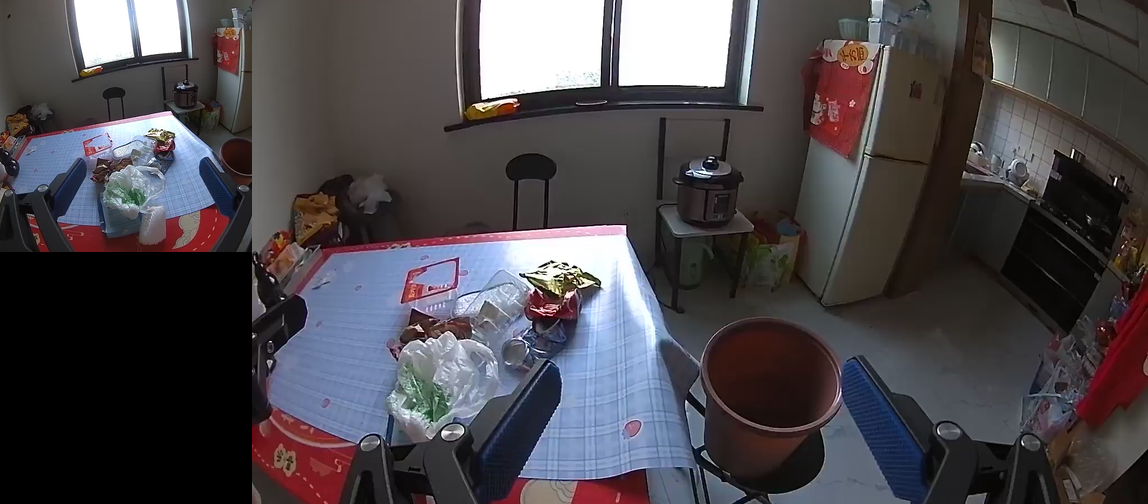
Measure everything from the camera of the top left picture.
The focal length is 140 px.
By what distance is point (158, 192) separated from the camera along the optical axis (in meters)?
0.360

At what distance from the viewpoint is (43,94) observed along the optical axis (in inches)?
57.90

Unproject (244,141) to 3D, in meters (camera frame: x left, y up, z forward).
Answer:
(-0.625, -0.093, 0.546)

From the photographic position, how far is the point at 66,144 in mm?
805

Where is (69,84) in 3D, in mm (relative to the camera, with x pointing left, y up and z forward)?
(662, 465, 1479)

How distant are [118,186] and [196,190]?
0.266 m

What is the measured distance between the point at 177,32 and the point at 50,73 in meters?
1.697

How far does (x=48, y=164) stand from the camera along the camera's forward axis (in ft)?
2.218

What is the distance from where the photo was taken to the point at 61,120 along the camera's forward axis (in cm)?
167.4

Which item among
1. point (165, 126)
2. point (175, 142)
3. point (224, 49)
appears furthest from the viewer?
point (224, 49)

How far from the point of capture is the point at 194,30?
4.369 feet

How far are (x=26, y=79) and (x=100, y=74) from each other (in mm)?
966

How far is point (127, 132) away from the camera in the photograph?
2.574 ft

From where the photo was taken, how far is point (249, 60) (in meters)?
0.968

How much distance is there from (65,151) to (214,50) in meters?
1.988

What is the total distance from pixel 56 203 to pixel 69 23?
1.738 meters

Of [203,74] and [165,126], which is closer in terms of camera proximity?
[165,126]

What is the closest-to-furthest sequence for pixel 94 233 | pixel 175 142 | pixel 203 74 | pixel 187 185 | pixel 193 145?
pixel 94 233, pixel 187 185, pixel 193 145, pixel 175 142, pixel 203 74

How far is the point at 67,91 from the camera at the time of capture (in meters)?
1.513

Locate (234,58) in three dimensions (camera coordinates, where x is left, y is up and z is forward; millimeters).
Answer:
(-1217, 781, 1108)

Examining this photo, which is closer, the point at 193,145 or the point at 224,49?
the point at 193,145

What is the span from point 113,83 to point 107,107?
298 millimetres
